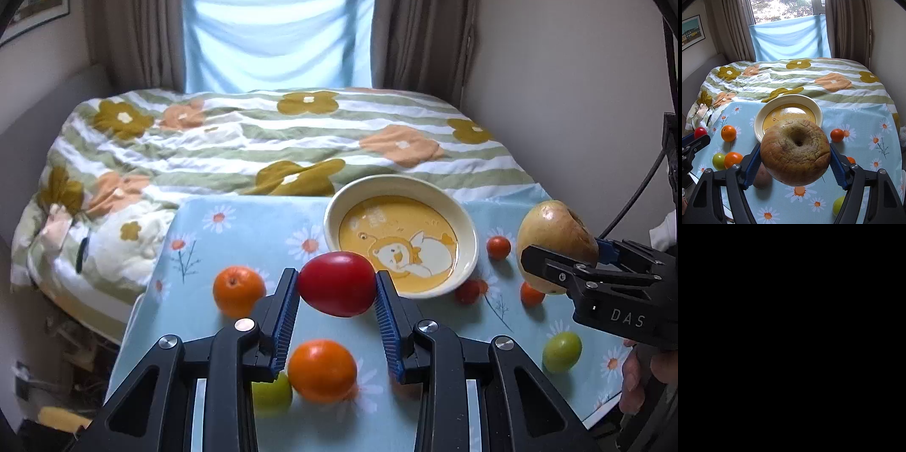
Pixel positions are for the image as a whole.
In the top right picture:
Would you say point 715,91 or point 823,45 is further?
point 823,45

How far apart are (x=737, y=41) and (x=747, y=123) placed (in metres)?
1.462

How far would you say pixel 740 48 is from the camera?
120.7 centimetres

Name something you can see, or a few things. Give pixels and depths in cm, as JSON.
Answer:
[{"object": "kiwi", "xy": [761, 179], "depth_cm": 18.3}, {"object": "plate", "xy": [760, 120], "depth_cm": 31.8}, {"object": "large wrinkled yellow apple", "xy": [795, 153], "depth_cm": 7.7}]

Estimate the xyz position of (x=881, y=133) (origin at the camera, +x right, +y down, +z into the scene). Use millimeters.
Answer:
(268, 61, 236)

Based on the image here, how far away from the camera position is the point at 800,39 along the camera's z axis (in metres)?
1.214

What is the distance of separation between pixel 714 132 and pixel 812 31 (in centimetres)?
150.2

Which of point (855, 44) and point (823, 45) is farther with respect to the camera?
point (823, 45)

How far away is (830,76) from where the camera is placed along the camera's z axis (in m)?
0.796

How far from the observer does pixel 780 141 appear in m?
0.083

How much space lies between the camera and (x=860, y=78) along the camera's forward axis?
0.742 meters

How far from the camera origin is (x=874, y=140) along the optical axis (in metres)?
0.229

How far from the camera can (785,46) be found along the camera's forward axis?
130.6cm

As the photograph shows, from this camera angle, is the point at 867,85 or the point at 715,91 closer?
the point at 867,85

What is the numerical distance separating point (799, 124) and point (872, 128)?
0.286 m

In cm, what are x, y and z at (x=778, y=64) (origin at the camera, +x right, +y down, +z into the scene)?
(-16.8, -51.8, 107.1)

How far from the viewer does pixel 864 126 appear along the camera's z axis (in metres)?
0.266

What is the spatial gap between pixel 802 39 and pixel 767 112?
1340mm
